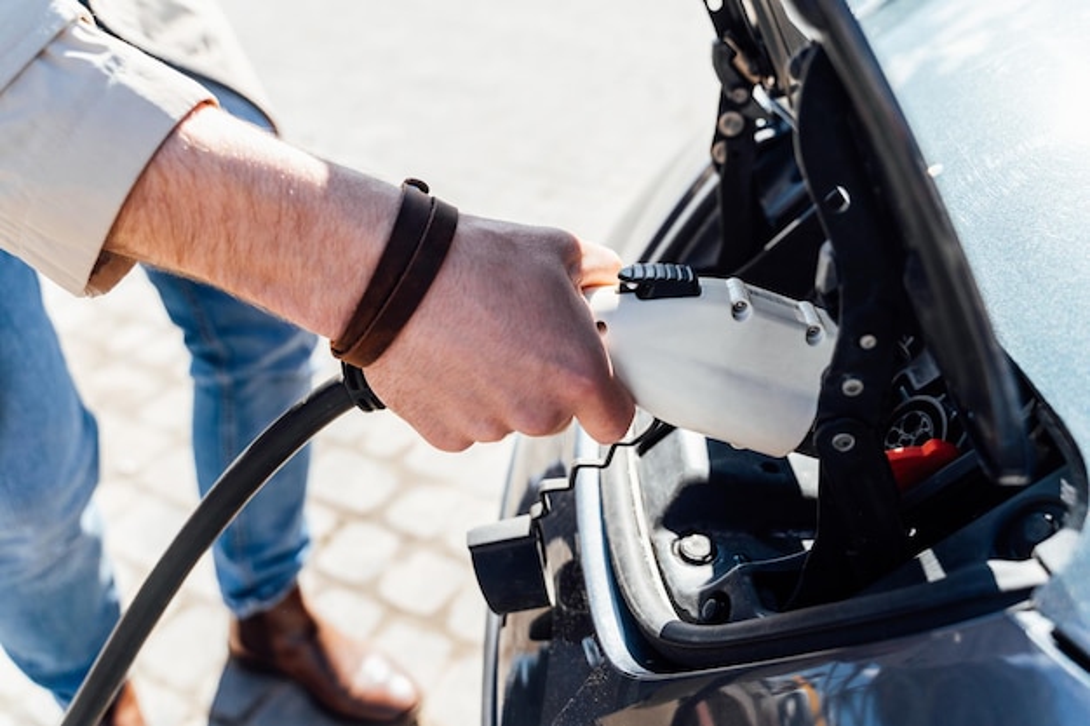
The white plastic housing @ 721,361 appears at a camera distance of 0.73 m.
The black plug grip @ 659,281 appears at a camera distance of 0.73 m.
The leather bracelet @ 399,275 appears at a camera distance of 0.70 m.
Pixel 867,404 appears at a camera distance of 0.69 m.
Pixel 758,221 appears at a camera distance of 0.94 m.
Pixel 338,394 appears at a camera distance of 0.78 m.
